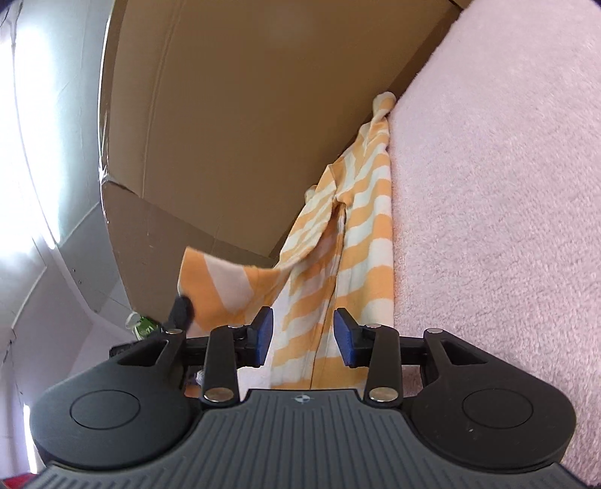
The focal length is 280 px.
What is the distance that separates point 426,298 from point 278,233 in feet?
1.545

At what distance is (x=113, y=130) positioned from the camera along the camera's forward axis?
453 mm

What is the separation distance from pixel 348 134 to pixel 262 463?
16.96 inches

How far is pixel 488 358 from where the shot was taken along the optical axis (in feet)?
0.205

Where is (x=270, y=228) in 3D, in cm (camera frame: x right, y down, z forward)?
(-7.3, -3.9, 58.3)

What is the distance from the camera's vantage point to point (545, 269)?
0.077m

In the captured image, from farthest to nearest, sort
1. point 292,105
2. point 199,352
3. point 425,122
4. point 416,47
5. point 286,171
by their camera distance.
point 286,171, point 292,105, point 416,47, point 425,122, point 199,352

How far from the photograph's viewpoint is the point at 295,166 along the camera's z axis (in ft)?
1.517

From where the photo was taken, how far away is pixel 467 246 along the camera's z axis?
0.126 metres

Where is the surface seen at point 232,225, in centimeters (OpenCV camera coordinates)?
(-15.7, -4.6, 59.1)

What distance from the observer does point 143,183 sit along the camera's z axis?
0.540 m

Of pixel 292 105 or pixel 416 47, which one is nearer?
pixel 416 47

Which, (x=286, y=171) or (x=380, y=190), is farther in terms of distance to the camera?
(x=286, y=171)

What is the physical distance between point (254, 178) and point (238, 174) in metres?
0.032

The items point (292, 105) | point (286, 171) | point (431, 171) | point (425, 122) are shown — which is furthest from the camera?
point (286, 171)

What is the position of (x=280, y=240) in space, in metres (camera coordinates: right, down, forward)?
(-0.055, -0.014, 0.608)

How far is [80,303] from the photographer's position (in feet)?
4.972

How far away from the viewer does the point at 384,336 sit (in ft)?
0.290

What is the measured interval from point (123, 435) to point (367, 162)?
0.306m

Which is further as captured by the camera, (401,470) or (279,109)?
(279,109)

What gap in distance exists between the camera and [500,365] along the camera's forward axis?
57 millimetres

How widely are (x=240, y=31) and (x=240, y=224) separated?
385 mm

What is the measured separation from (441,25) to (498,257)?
1.139 feet
